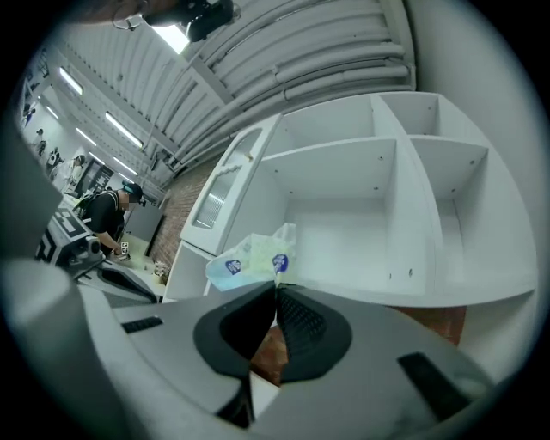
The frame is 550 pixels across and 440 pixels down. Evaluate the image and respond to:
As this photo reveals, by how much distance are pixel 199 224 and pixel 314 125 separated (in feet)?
2.044

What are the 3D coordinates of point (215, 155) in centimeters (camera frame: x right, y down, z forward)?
(-93.2, -98.7, 176.8)

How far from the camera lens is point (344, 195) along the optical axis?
0.435 m

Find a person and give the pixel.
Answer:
(106,214)

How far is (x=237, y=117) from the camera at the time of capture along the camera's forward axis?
1102 millimetres

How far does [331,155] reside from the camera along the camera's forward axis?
0.993 ft

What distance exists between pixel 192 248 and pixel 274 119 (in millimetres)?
609

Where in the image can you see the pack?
(244, 259)

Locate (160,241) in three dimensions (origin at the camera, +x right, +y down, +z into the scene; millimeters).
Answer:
(-1701, 320, 1523)

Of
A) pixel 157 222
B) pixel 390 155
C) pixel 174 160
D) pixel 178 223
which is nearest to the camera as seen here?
pixel 390 155

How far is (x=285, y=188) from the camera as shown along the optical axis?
19.73 inches

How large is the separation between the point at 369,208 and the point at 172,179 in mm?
4283

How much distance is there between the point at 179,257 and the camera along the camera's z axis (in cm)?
42.2

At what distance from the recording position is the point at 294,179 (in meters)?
0.433

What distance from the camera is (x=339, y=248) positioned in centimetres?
39.0

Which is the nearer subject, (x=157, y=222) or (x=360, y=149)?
(x=360, y=149)

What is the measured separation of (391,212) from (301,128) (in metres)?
0.510

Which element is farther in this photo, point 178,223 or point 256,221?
point 178,223

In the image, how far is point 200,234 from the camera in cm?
36.3
